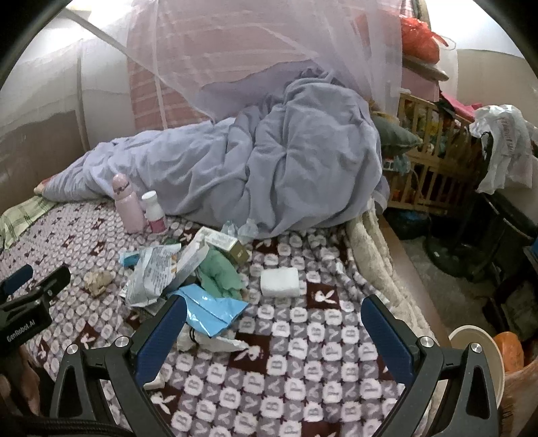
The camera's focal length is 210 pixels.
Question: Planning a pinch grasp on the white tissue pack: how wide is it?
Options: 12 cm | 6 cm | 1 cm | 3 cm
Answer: 6 cm

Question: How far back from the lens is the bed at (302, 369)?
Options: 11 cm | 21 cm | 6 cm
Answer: 21 cm

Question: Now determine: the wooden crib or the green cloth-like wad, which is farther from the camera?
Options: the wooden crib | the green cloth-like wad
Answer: the wooden crib

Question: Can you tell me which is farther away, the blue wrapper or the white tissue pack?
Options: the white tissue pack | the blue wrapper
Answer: the white tissue pack

